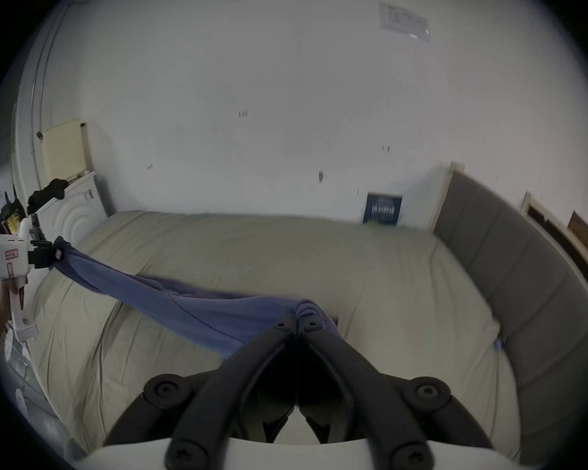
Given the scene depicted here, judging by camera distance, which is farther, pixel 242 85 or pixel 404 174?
pixel 404 174

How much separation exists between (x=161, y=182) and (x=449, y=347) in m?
1.426

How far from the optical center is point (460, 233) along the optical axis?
0.529 m

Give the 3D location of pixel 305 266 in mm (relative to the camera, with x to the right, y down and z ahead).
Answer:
(36, 97, 573)

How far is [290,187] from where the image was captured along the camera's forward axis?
2.763 feet

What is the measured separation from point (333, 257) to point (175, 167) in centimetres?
91.6

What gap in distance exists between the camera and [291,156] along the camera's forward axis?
763 mm

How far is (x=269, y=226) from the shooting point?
0.780 metres

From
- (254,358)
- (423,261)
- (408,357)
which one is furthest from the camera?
(423,261)

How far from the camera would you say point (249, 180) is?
0.844m

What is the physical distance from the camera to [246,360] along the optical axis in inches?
2.52

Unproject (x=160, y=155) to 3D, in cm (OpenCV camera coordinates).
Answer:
(-73.9, -43.7, 81.5)

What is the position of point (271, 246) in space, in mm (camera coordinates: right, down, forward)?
(-79, 40, 661)

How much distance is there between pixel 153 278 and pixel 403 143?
1079 millimetres

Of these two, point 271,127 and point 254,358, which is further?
point 271,127

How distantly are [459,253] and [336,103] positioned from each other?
2.447ft

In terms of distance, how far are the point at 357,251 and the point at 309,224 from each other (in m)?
0.251

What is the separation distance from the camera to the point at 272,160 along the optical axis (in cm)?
78.3

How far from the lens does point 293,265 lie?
57.7cm

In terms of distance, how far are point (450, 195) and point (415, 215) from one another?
22.6cm

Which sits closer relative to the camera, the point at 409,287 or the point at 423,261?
the point at 409,287

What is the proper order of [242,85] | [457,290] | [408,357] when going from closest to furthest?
[408,357] → [457,290] → [242,85]

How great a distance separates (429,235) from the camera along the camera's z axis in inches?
27.45
